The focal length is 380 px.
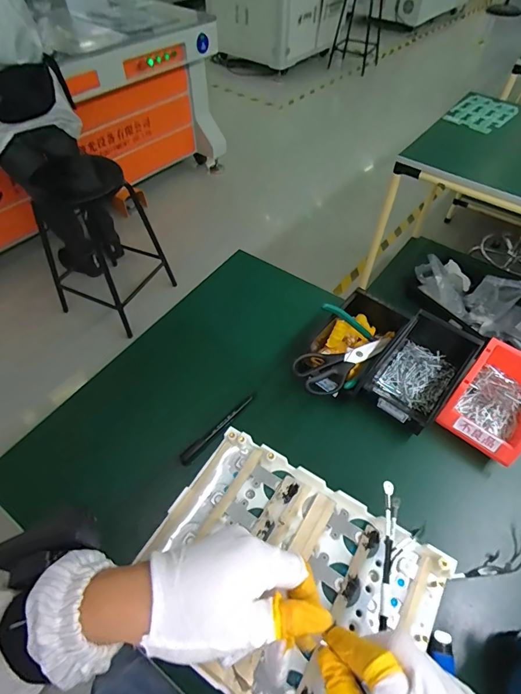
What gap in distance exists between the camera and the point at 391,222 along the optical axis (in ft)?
7.188

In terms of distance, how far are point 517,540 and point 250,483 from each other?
372mm

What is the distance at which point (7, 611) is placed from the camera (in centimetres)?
25.1

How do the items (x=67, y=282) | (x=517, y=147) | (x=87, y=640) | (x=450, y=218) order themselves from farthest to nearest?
(x=450, y=218)
(x=67, y=282)
(x=517, y=147)
(x=87, y=640)

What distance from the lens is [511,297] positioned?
141.6 cm

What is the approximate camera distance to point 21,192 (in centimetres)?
164.6

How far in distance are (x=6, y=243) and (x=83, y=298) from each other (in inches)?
26.40

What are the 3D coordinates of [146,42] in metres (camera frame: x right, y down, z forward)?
(-0.617, -1.647, 2.061)

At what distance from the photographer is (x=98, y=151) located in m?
1.777

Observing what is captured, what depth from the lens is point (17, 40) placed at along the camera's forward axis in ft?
3.145

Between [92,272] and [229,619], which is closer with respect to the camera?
[229,619]

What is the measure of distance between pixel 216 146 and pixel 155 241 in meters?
1.127

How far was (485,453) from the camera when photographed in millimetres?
532

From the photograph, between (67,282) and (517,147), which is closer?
(517,147)

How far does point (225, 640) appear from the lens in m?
0.232

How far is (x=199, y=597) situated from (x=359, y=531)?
0.168 metres

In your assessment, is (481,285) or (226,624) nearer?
(226,624)

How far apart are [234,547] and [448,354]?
54.3 cm

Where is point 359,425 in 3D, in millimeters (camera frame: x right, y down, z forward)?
(151, 120, 583)

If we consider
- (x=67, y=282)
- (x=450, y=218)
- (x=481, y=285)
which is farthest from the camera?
(x=450, y=218)

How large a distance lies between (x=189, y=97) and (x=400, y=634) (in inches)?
92.60

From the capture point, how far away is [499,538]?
489 millimetres

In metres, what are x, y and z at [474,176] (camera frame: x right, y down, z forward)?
(0.728, -0.581, 1.300)
